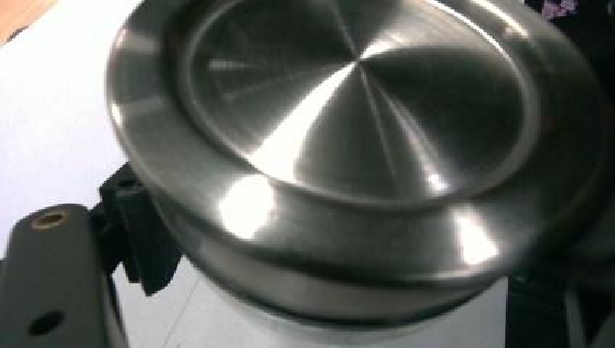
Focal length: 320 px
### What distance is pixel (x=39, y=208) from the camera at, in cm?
23.9 cm, roughly.

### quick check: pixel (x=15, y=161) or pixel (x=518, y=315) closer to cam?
The closer one is pixel (x=518, y=315).

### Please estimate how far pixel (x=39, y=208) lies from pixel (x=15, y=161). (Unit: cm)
Approximately 5.6 cm.

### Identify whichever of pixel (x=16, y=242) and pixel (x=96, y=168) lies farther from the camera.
That would be pixel (x=96, y=168).

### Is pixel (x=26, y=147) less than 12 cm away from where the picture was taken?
nope

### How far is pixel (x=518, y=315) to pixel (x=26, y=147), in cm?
I get 40.2 cm.

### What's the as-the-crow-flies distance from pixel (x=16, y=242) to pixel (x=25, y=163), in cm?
Just about 26.1 cm.

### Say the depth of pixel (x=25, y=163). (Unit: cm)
About 25.8 cm from the camera.

